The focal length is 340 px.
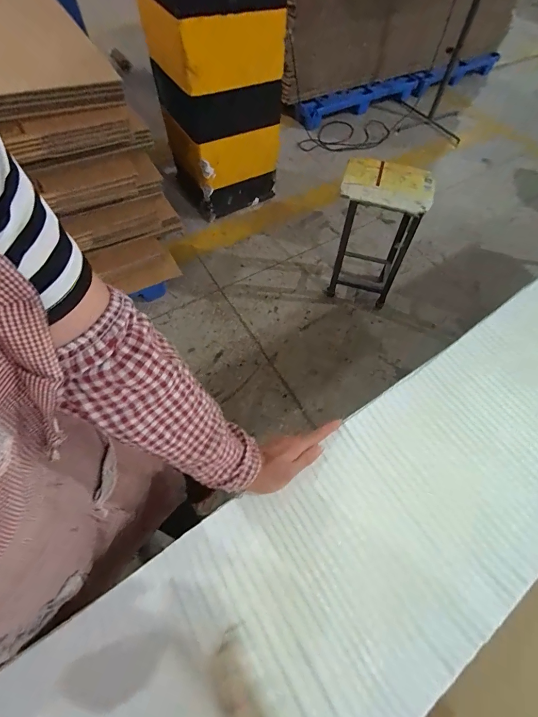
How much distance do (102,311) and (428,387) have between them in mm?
511

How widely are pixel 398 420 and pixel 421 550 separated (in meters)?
0.173

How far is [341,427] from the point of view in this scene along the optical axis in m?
0.537

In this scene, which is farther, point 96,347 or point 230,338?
point 230,338

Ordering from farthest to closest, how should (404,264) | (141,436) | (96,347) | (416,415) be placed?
1. (404,264)
2. (416,415)
3. (141,436)
4. (96,347)

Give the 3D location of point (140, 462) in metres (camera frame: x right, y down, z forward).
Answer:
(-0.208, 0.166, 0.595)

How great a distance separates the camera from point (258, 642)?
0.415m

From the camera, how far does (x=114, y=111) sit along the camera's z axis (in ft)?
3.617

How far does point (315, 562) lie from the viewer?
0.449m

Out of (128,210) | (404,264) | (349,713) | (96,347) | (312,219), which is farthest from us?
(312,219)

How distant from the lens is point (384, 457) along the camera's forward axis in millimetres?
518

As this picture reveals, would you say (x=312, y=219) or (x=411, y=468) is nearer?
(x=411, y=468)

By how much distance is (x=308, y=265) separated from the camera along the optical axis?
1.738 meters

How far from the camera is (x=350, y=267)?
171.2 centimetres

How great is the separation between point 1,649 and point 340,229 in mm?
1987

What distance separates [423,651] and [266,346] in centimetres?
116.4

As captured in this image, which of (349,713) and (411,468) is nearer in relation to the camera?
(349,713)

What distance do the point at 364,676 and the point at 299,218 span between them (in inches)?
78.93

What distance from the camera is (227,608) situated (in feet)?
1.404

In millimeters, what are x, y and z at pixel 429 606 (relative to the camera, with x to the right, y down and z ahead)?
(197, 297, 435)

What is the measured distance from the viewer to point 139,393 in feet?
0.979

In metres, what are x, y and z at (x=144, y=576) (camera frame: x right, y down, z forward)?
(-0.146, 0.257, 0.447)

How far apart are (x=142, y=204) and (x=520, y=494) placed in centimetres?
153.4
